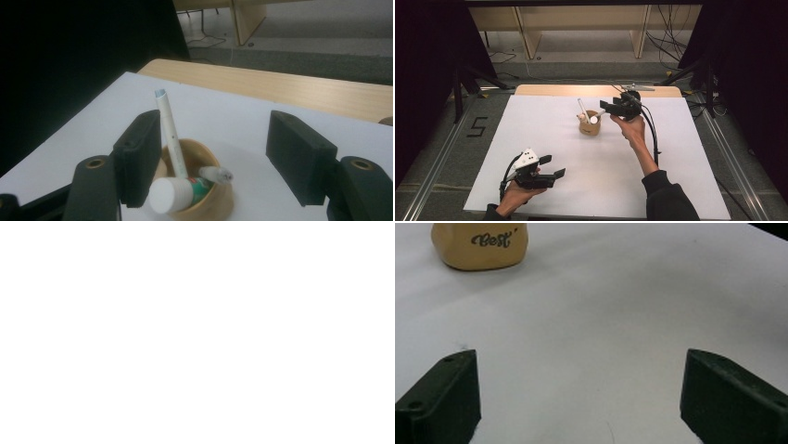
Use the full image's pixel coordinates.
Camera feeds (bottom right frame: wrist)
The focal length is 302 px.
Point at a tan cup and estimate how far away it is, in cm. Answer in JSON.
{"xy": [481, 225], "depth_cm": 23.2}
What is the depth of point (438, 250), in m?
0.252
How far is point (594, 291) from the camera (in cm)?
27.7
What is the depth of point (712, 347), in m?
0.251
